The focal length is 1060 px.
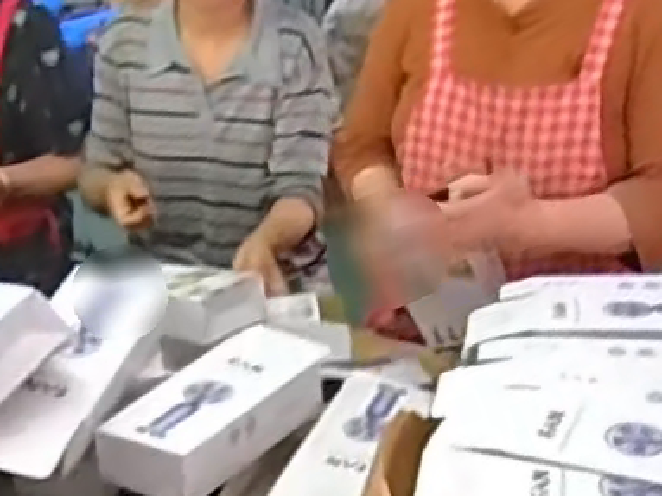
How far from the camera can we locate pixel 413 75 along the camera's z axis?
1.257 metres

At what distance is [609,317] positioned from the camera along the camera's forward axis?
3.229 feet

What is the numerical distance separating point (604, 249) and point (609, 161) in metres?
0.101

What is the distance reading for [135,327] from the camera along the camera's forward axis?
3.182ft

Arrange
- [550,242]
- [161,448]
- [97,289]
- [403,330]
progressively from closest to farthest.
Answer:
[161,448] → [97,289] → [550,242] → [403,330]

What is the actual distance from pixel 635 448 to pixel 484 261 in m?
0.411

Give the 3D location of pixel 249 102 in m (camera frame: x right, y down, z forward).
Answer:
(-0.111, -0.199, 1.447)

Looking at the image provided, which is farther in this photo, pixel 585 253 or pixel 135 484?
pixel 585 253

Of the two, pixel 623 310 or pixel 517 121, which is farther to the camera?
pixel 517 121

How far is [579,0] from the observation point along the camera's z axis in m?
1.177

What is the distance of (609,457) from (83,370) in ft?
1.438

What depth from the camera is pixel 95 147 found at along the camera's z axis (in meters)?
1.584

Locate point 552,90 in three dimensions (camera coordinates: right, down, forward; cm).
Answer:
(24.5, -17.4, 117.3)

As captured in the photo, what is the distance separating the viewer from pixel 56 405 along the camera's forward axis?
2.854ft

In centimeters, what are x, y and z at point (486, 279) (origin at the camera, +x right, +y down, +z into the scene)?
(17.1, 3.4, 116.5)

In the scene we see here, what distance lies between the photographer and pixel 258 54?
1.450m

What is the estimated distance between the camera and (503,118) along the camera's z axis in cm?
119.0

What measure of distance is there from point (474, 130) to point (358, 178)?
0.588ft

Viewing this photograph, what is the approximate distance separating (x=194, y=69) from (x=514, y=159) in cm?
49.9

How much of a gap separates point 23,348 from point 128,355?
126mm

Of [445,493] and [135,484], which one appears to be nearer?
[445,493]

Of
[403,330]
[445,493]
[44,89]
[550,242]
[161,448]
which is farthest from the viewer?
[44,89]

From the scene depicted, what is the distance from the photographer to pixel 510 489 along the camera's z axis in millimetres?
755
